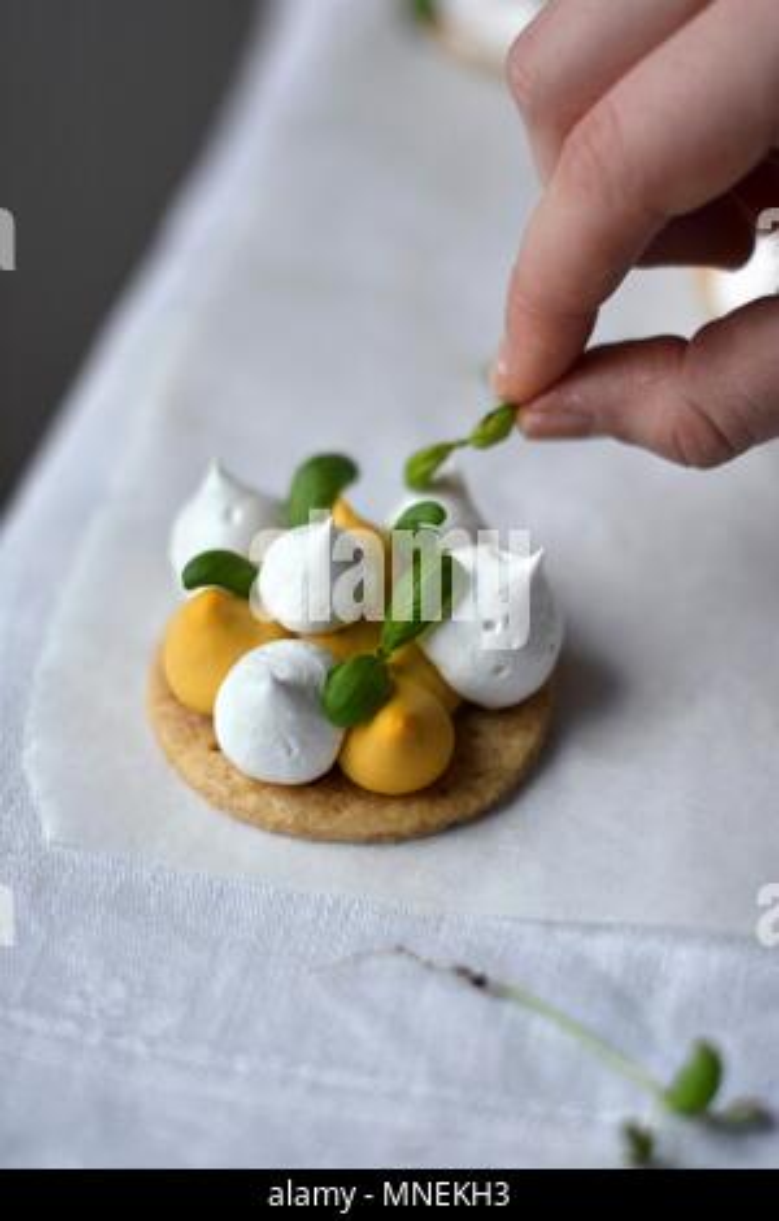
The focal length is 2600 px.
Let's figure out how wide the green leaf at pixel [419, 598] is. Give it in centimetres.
0.9 centimetres.
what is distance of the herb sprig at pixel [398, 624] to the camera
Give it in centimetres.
40.5 centimetres.
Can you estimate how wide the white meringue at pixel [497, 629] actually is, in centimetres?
2.0 centimetres.
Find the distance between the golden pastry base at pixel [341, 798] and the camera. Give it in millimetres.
406 millimetres.
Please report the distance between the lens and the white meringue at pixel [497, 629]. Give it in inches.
16.2 inches.
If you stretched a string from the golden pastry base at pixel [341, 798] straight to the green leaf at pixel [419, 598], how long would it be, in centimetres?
3.3 centimetres.
